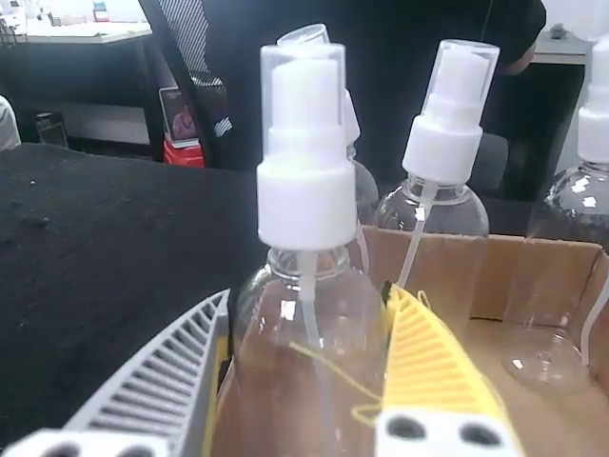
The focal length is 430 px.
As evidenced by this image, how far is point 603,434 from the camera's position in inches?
7.93

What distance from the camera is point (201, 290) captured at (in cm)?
32.8

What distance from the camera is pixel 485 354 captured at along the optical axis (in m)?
0.25

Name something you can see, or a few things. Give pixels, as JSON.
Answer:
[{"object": "box wall", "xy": [495, 276]}]

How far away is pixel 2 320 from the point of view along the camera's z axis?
30.6 centimetres

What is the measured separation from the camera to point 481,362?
24.9cm

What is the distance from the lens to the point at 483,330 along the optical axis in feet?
0.89
